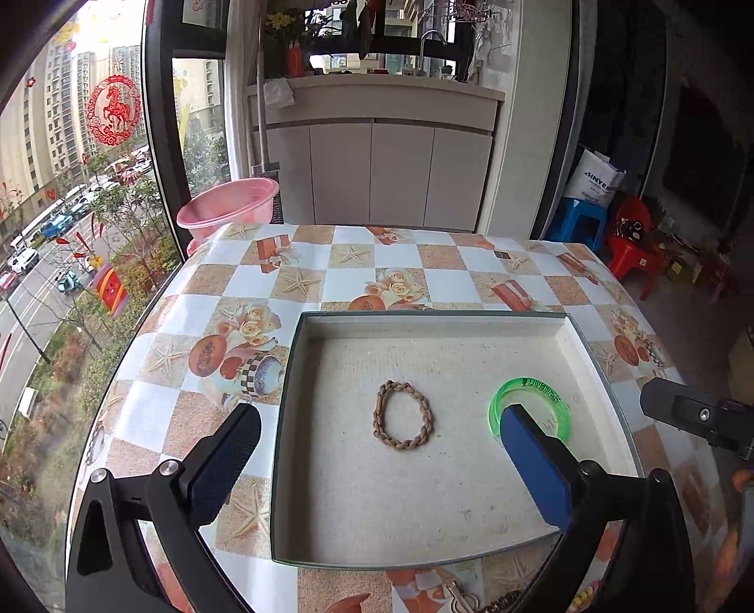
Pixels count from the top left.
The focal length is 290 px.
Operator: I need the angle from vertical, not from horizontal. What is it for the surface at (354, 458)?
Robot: around 86°
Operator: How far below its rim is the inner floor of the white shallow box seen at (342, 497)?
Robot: around 0.027 metres
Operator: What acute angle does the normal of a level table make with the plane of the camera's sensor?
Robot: around 42°
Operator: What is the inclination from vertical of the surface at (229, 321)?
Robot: around 90°
